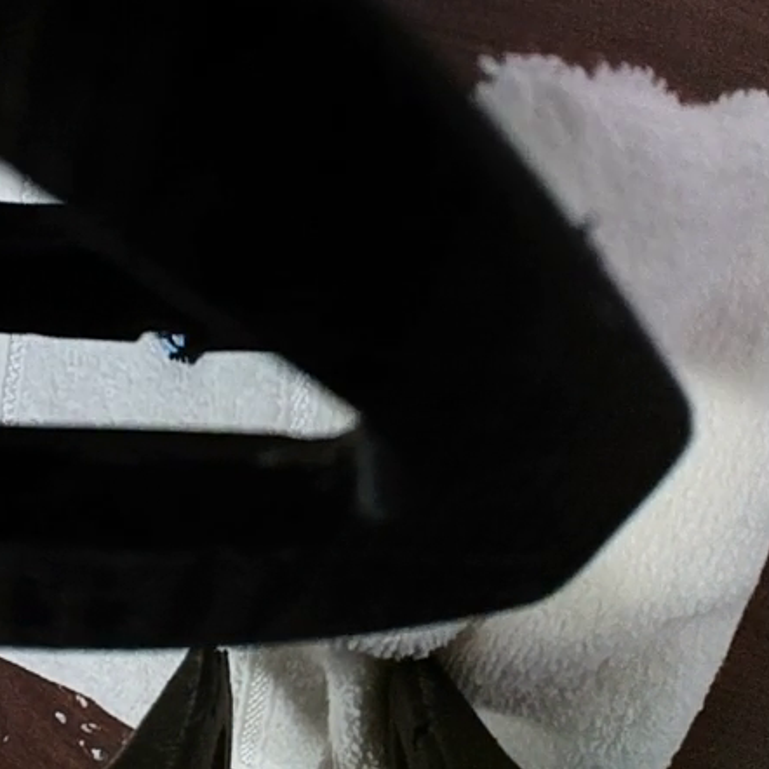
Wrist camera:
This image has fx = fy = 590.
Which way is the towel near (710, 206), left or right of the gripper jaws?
right
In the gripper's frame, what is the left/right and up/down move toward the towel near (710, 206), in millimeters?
right: 69 mm / up: 77 mm
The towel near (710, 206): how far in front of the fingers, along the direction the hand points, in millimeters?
approx. 24 mm
